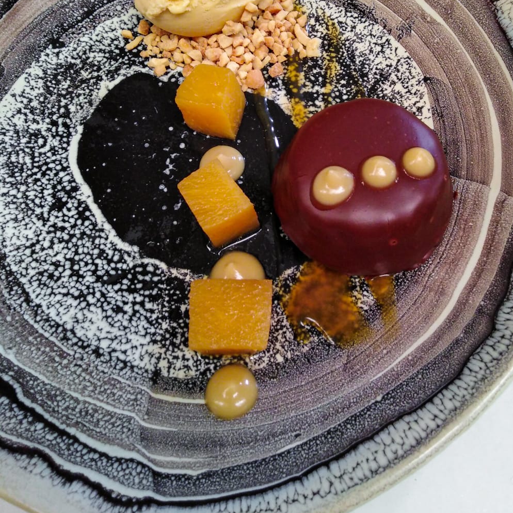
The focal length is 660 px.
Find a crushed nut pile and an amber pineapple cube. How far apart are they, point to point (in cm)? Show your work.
Crushed nut pile: at (235, 42), depth ≈ 26.9 cm
Amber pineapple cube: at (218, 203), depth ≈ 23.4 cm
Gap across the image ≈ 6.6 cm
Depth gap = 26.9 - 23.4 = 3.5 cm
Total distance = √(gap across the image² + depth gap²) = √(6.6² + 3.5²) = 7.5 cm
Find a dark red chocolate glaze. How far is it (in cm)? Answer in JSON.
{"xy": [367, 209], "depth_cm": 21.3}
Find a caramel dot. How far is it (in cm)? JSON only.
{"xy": [231, 391], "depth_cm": 21.3}
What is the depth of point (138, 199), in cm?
24.8
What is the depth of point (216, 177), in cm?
23.7
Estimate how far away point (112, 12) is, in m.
0.275
